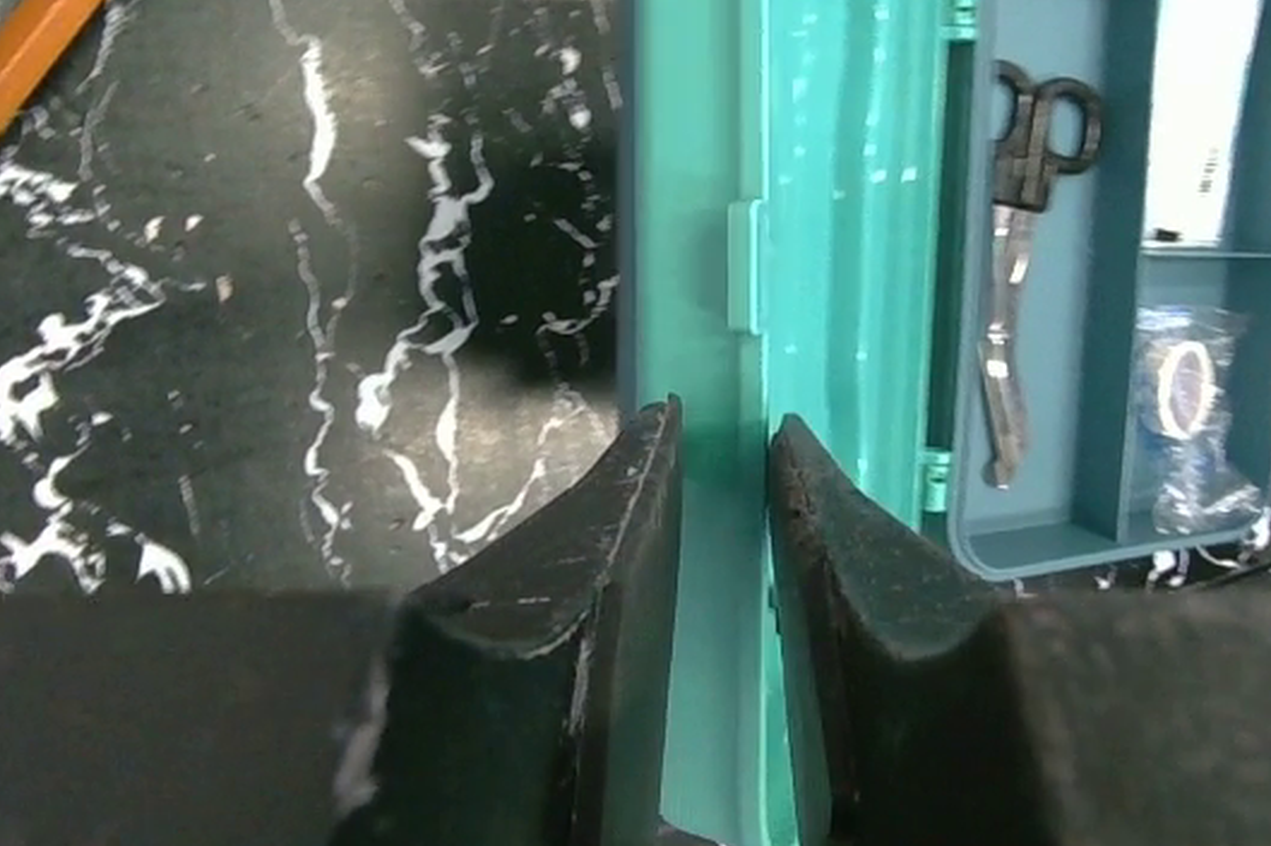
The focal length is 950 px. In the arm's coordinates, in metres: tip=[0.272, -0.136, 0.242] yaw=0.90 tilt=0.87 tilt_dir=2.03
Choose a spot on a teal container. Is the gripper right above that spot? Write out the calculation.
Teal container: pixel (854, 181)
Spot straight below the gripper: (725, 421)
Offset right in the picture ≈ 0.075 m
Offset up in the picture ≈ 0.040 m
Picture right, in the arm's axes = (cos(yaw), sin(yaw)) = (cos(0.90), sin(0.90)) = (0.622, 0.783)
Picture up, in the arm's axes = (-sin(yaw), cos(yaw)) = (-0.783, 0.622)
Move = offset right · picture right + offset up · picture up = 0.075 · (0.622, 0.783) + 0.040 · (-0.783, 0.622) = (0.015, 0.084) m
Target = tip + move = (0.272, -0.136) + (0.015, 0.084) = (0.287, -0.052) m
Distance to move = √(0.015² + 0.084²) = 0.085 m
Lined up (within 0.02 m)? 0.085 ≥ 0.02, so no
